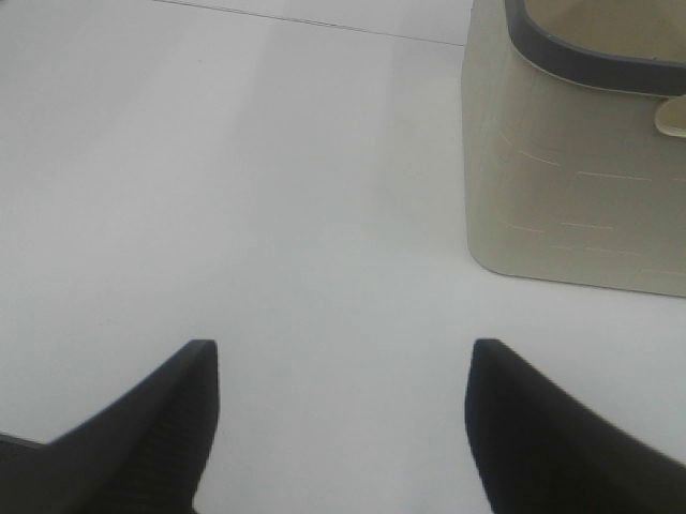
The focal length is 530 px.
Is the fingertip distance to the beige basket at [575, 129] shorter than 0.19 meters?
no

